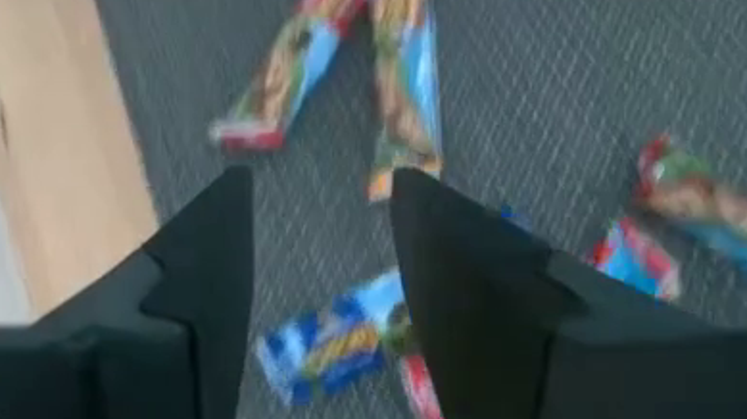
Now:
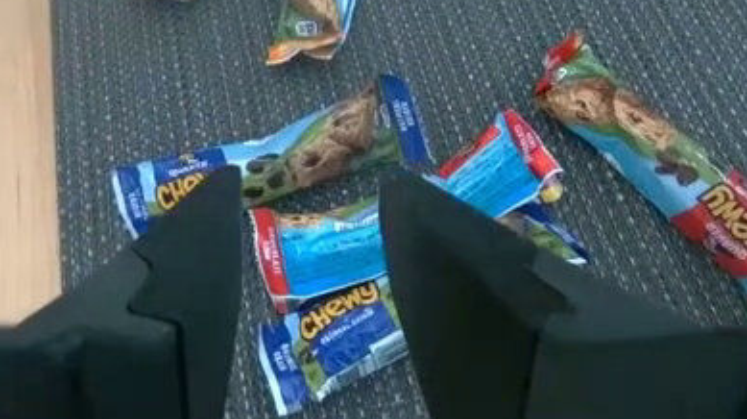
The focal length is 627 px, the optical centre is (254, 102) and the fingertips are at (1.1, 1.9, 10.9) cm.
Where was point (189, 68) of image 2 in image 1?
[293, 209]
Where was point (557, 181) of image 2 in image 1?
[675, 281]
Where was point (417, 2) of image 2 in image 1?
[495, 110]
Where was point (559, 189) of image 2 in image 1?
[678, 288]
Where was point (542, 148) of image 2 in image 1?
[656, 251]
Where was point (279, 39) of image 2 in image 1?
[378, 166]
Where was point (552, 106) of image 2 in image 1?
[654, 207]
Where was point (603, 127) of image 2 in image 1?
[710, 223]
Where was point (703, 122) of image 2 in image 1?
out of view
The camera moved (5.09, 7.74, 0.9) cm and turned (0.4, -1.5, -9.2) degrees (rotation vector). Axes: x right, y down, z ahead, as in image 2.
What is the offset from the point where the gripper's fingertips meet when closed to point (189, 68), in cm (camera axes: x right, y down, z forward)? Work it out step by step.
In image 1: (293, 209)
Lens distortion: small
Corrected for the turn = (293, 209) rotated by (-0.4, 1.5, 9.2) degrees = (291, 220)
Parallax in y = 220 − 68 = 152 px
Pixels from centre = 220 − 102 = 118 px
Depth = (focal length × move down − pixels from centre × move ahead) ÷ parallax = (627 × 7.74 − 118 × 0.9) ÷ 152 = (4852.98 − 106.2) ÷ 152 = 4746.78 ÷ 152 = 31.2 cm
Right of the camera = (x − centre x) × depth ÷ focal length = (189 − 254) × 31.2 ÷ 627 = -3.2 cm
Down from the camera = (y − centre y) × depth ÷ focal length = (68 − 102) × 31.2 ÷ 627 = -1.7 cm
Offset = (right, down, depth) − fingertips = (-3.2, -1.7, 31.2) − (1.1, 1.9, 10.9) = (-4.3, -3.6, 20.3) cm
If I closed now, would that point be between the fingertips? no
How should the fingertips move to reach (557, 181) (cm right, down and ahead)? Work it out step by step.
In image 1: (675, 281)
Lens distortion: small
Corrected for the turn = (675, 281) rotated by (-0.4, 1.5, 9.2) degrees = (665, 357)
Parallax in y = 357 − 181 = 176 px
Pixels from centre = 357 − 102 = 255 px
Depth = (focal length × move down − pixels from centre × move ahead) ÷ parallax = (627 × 7.74 − 255 × 0.9) ÷ 176 = (4852.98 − 229.5) ÷ 176 = 4623.48 ÷ 176 = 26.3 cm
Right of the camera = (x − centre x) × depth ÷ focal length = (557 − 254) × 26.3 ÷ 627 = 12.7 cm
Down from the camera = (y − centre y) × depth ÷ focal length = (181 − 102) × 26.3 ÷ 627 = 3.3 cm
Offset = (right, down, depth) − fingertips = (12.7, 3.3, 26.3) − (1.1, 1.9, 10.9) = (11.6, 1.4, 15.4) cm
If I closed now, would that point be between the fingertips? no
